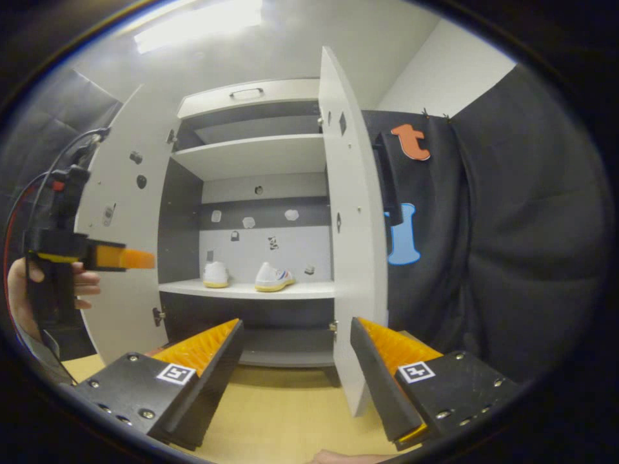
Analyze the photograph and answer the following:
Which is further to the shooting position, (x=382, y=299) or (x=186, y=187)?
(x=186, y=187)

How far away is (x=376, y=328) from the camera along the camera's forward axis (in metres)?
0.123

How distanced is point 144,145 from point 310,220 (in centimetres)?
61.2

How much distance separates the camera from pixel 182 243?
0.609 metres

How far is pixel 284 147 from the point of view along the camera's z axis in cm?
57.2

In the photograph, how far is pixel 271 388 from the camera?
37.2 cm

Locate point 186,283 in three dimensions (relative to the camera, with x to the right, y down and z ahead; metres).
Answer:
(-0.373, 0.178, 0.530)

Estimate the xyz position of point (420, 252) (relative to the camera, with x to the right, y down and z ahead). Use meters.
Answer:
(0.526, 0.105, 0.880)

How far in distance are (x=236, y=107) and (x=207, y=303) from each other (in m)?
0.784

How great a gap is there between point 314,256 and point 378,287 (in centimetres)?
54.6

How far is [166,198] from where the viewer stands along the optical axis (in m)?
0.506

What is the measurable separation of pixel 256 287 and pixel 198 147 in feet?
1.657

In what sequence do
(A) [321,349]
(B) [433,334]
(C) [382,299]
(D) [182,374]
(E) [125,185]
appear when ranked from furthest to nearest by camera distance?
(B) [433,334], (A) [321,349], (E) [125,185], (C) [382,299], (D) [182,374]

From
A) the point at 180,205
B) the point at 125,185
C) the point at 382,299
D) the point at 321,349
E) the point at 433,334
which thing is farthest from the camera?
the point at 433,334

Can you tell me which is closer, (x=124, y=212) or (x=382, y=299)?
(x=382, y=299)

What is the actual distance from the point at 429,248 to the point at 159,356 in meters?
1.041

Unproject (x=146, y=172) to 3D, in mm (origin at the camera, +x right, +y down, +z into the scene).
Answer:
(-421, -182, 396)

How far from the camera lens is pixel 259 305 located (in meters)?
0.664

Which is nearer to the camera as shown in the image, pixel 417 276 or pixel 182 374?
pixel 182 374

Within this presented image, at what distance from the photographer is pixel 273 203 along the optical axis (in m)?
0.756

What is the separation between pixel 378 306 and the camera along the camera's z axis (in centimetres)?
19.1

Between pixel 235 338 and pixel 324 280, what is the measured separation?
0.631 metres

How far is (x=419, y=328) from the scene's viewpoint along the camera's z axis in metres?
0.853
